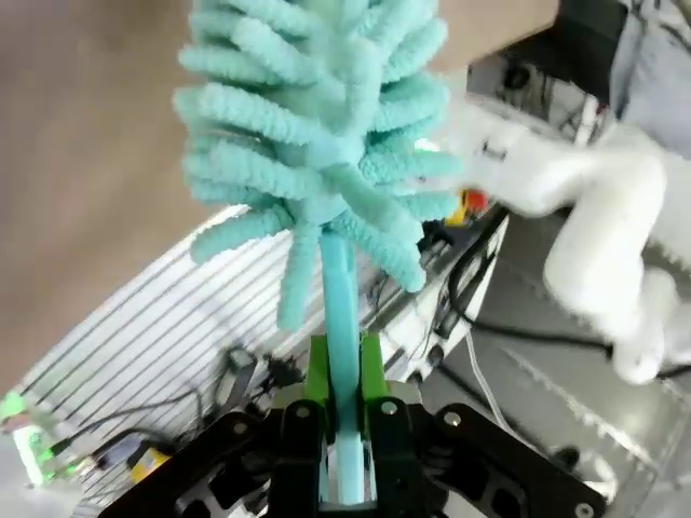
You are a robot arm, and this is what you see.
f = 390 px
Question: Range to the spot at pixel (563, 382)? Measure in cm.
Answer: 235.8 cm.

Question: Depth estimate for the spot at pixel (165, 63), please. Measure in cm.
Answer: 17.6 cm.

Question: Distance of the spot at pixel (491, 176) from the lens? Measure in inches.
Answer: 20.0 in.

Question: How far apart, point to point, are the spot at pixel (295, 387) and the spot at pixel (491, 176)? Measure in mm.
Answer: 473 mm.

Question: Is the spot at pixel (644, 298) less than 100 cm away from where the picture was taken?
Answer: Yes.

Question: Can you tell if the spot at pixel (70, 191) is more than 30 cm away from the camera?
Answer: No.

